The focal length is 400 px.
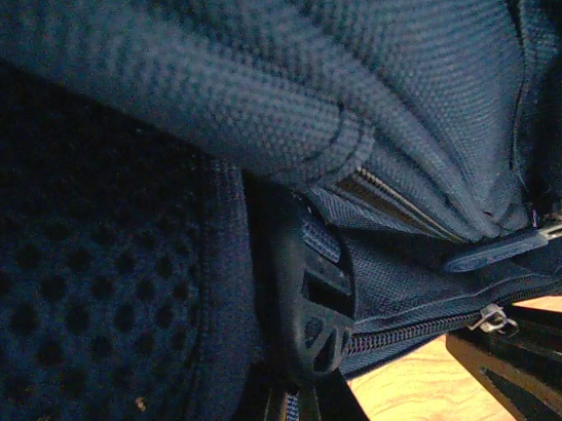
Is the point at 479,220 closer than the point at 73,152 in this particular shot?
No

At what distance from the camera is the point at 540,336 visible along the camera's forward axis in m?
0.123

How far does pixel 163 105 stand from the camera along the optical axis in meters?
0.048

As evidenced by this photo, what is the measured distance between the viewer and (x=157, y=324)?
6.0 cm

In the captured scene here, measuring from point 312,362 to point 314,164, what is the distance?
0.039 m

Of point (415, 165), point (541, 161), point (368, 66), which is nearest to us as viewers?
point (368, 66)

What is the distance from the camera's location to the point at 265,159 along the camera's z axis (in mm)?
60

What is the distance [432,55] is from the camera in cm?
6.1

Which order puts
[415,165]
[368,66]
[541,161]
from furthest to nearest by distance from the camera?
1. [541,161]
2. [415,165]
3. [368,66]

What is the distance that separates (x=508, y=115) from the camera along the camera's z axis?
88 mm

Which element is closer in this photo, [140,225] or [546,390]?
[140,225]

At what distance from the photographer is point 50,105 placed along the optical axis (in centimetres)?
6.1

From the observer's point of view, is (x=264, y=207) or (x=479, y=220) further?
(x=479, y=220)

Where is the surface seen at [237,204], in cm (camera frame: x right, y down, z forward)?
(-0.8, -0.1, 7.1)

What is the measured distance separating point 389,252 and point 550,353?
0.056 m

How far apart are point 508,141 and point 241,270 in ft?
0.239

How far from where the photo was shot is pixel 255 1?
0.149 feet

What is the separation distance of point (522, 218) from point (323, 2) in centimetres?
10.1

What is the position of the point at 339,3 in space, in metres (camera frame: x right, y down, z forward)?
(0.007, -0.025, 0.049)

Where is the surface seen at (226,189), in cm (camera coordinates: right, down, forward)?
(-0.9, -0.4, 7.1)

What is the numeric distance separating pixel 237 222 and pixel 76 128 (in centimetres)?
2.9

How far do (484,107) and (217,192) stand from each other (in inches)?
2.12

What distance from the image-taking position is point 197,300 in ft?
0.216
